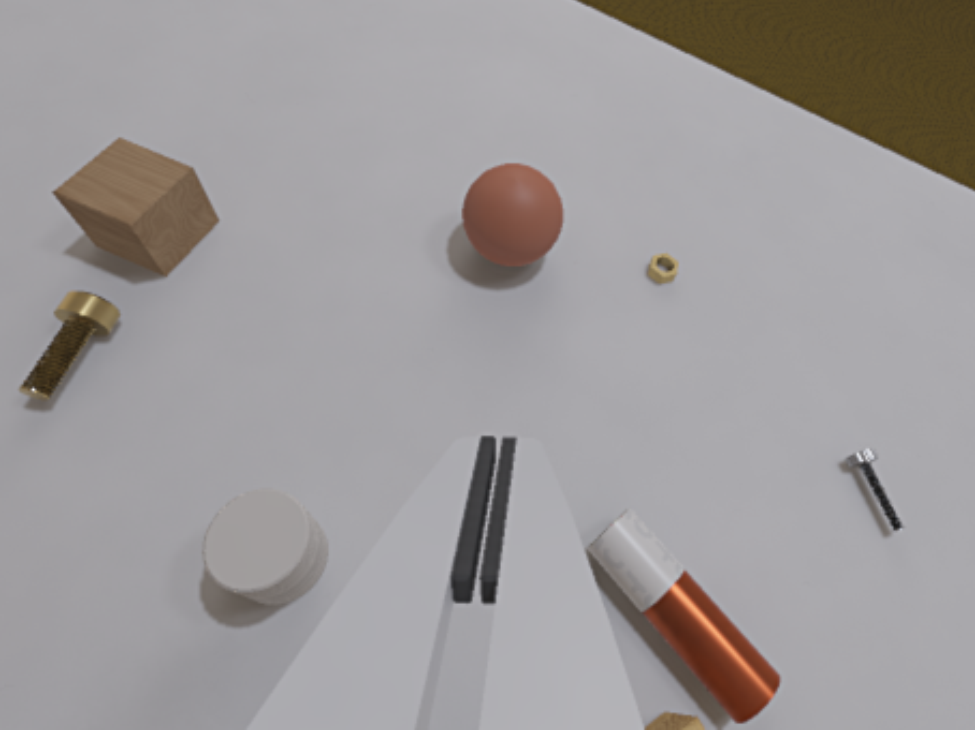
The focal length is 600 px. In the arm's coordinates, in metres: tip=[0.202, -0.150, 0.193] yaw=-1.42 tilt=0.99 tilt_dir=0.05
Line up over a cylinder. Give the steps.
Cylinder: pixel (265, 546)
Where the gripper would land if lowered straight down: (473, 572)
Error right in the picture ≈ -0.063 m
Error up in the picture ≈ -0.001 m
Picture right, in the arm's axes = (cos(yaw), sin(yaw)) = (cos(-1.42), sin(-1.42)) = (0.150, -0.989)
Picture up, in the arm's axes = (-sin(yaw), cos(yaw)) = (0.989, 0.150)
Move = error right · picture right + error up · picture up = -0.063 · (0.150, -0.989) + (-0.001) · (0.989, 0.150) = (-0.010, 0.062) m
Target = tip + move = (0.202, -0.150) + (-0.010, 0.062) = (0.192, -0.088) m
Length of the move = √((-0.010)² + 0.062²) = 0.063 m
Already lined up (within 0.02 m)? 0.063 ≥ 0.02, so no
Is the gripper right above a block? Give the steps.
Block: pixel (140, 205)
Where the gripper would land if lowered straight down: (473, 572)
Error right in the picture ≈ -0.140 m
Error up in the picture ≈ 0.120 m
Picture right, in the arm's axes = (cos(yaw), sin(yaw)) = (cos(-1.42), sin(-1.42)) = (0.150, -0.989)
Picture up, in the arm's axes = (-sin(yaw), cos(yaw)) = (0.989, 0.150)
Move = error right · picture right + error up · picture up = -0.140 · (0.150, -0.989) + 0.120 · (0.989, 0.150) = (0.098, 0.156) m
Target = tip + move = (0.202, -0.150) + (0.098, 0.156) = (0.300, 0.006) m
Length of the move = √(0.098² + 0.156²) = 0.184 m
Lined up (within 0.02 m)? 0.184 ≥ 0.02, so no
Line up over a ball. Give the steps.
Ball: pixel (512, 213)
Where the gripper would land if lowered straight down: (473, 572)
Error right in the picture ≈ 0.002 m
Error up in the picture ≈ 0.132 m
Picture right, in the arm's axes = (cos(yaw), sin(yaw)) = (cos(-1.42), sin(-1.42)) = (0.150, -0.989)
Picture up, in the arm's axes = (-sin(yaw), cos(yaw)) = (0.989, 0.150)
Move = error right · picture right + error up · picture up = 0.002 · (0.150, -0.989) + 0.132 · (0.989, 0.150) = (0.131, 0.018) m
Target = tip + move = (0.202, -0.150) + (0.131, 0.018) = (0.333, -0.132) m
Length of the move = √(0.131² + 0.018²) = 0.132 m
Already lined up (within 0.02 m)? 0.132 ≥ 0.02, so no
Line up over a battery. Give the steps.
Battery: pixel (686, 617)
Where the gripper would land if lowered straight down: (473, 572)
Error right in the picture ≈ 0.070 m
Error up in the picture ≈ -0.013 m
Picture right, in the arm's axes = (cos(yaw), sin(yaw)) = (cos(-1.42), sin(-1.42)) = (0.150, -0.989)
Picture up, in the arm's axes = (-sin(yaw), cos(yaw)) = (0.989, 0.150)
Move = error right · picture right + error up · picture up = 0.070 · (0.150, -0.989) + (-0.013) · (0.989, 0.150) = (-0.002, -0.071) m
Target = tip + move = (0.202, -0.150) + (-0.002, -0.071) = (0.200, -0.221) m
Length of the move = √((-0.002)² + (-0.071)²) = 0.071 m
Already lined up (within 0.02 m)? 0.071 ≥ 0.02, so no
